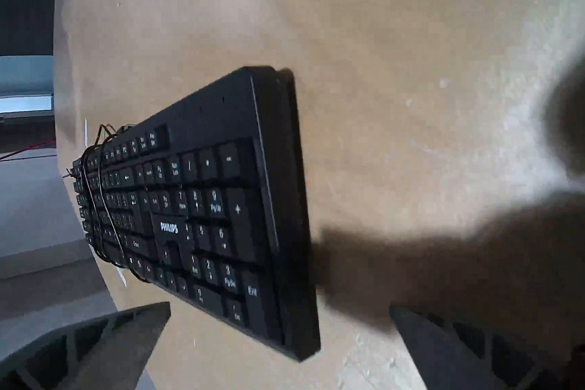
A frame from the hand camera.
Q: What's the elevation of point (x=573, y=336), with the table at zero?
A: 0 millimeters
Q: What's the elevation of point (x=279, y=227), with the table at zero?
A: 16 millimeters
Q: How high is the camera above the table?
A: 105 millimeters
